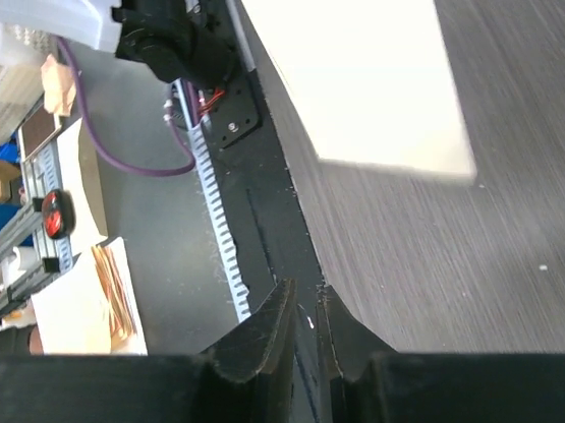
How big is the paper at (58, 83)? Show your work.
Physical size ≈ 9.0 cm
Endpoints: (56, 60), (61, 115)
Apparent size = √((61 - 56)² + (115 - 60)²) = 55 px
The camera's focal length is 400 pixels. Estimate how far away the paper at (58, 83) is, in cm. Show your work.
Depth = focal length · physical size / apparent size = 400 · 9.0 / 55 = 65.5 cm
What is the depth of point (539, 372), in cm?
3.4
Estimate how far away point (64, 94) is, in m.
0.654
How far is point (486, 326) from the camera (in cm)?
32.8
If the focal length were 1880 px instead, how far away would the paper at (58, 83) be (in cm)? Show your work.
Depth = focal length · physical size / apparent size = 1880 · 9.0 / 55 = 307.6 cm
